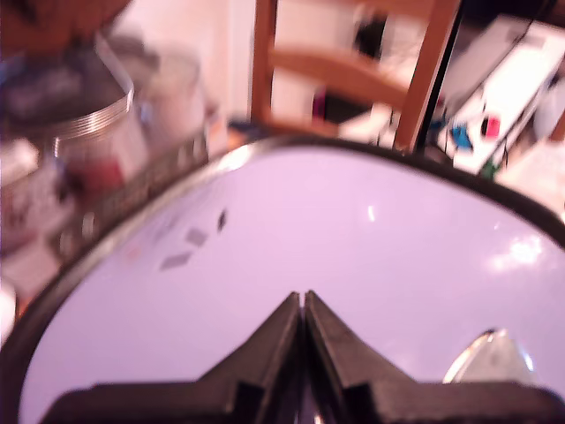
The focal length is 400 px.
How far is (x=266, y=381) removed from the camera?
8.0 cm

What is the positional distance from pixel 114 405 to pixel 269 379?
33 mm

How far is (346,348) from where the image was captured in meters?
0.092

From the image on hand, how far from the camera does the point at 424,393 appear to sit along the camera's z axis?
55mm

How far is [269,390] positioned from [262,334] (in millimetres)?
22

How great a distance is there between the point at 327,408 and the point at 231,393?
1.74 inches

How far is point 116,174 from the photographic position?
1.399 feet

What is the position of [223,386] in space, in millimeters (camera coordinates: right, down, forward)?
(-9, 25, 58)

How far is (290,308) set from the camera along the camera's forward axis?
0.116 m

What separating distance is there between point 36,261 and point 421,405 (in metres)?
0.417

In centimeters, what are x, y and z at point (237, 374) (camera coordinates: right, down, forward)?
(-1.0, 3.4, 8.2)

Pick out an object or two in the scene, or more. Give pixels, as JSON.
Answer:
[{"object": "lid", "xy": [353, 264]}]

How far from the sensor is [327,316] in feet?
0.360

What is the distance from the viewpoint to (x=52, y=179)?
378 mm

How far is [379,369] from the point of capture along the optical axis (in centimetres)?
8.2
